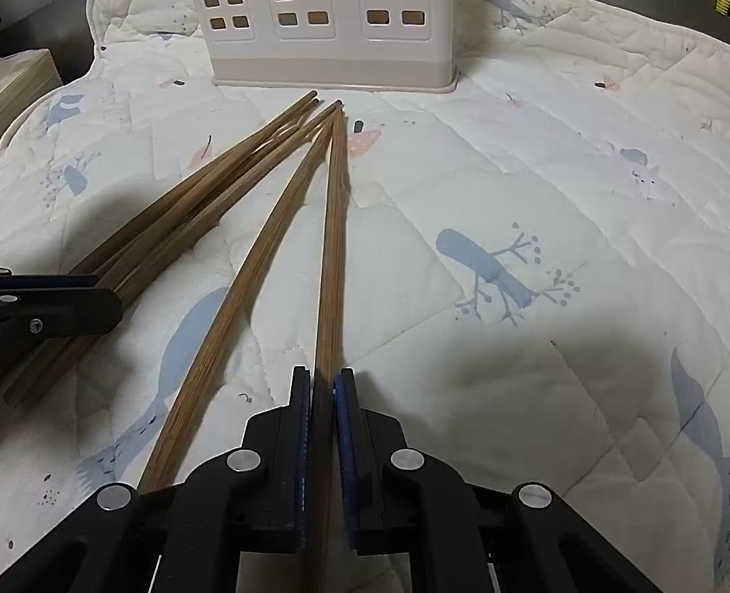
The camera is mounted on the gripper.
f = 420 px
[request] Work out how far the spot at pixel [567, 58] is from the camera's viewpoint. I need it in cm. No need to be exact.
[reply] 27 centimeters
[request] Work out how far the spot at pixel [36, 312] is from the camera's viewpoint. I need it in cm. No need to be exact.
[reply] 11 centimeters
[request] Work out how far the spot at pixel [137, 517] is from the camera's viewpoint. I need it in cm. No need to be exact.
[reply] 6 centimeters
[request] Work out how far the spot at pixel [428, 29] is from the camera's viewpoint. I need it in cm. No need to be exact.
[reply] 22 centimeters
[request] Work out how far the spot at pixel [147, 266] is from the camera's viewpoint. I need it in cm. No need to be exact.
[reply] 16 centimeters
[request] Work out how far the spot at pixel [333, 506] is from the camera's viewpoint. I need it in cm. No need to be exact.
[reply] 11 centimeters
